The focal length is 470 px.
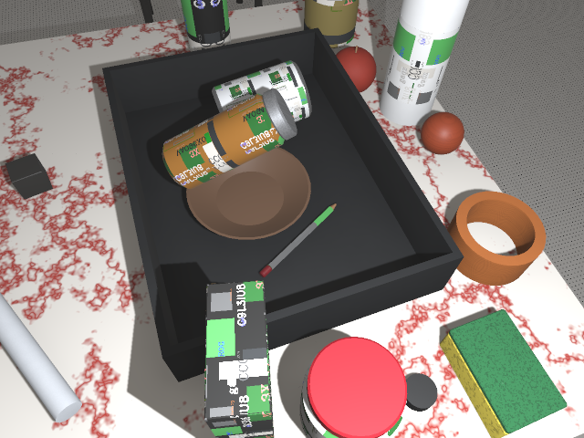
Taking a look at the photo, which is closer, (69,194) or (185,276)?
(185,276)

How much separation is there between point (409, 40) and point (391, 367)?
0.393 meters

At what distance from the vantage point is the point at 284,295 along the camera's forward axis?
51.5 centimetres

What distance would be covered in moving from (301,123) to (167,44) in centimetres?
27.8

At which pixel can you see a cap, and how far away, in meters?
(421, 392), 0.448 meters

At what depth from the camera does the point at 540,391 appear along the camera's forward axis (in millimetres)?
424

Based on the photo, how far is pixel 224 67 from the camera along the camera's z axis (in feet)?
2.175

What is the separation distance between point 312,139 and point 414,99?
0.487 ft

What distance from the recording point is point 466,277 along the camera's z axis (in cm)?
53.4

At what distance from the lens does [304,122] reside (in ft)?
2.183

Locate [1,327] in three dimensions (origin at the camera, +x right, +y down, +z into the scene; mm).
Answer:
(-284, 106, 468)

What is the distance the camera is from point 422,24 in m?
0.542

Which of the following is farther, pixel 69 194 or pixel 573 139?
pixel 573 139

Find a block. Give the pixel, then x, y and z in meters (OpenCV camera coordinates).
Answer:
(28, 176), at (-0.310, -0.050, 0.563)

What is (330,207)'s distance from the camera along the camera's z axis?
22.58 inches

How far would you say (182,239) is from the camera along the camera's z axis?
553 millimetres

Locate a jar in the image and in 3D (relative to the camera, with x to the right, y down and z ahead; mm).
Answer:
[229, 139], at (-67, -85, 503)

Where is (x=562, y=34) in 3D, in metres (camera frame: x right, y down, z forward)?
(1.158, -0.791, 1.966)

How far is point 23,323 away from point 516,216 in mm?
549

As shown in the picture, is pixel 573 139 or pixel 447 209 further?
pixel 573 139
